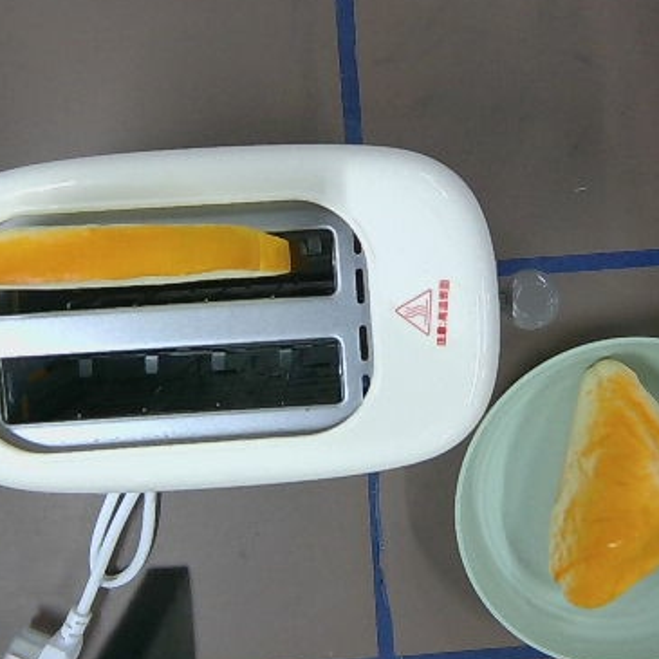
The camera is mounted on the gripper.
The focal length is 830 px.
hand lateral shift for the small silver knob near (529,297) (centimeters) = right: 4.8
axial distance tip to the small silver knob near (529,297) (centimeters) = 18.2
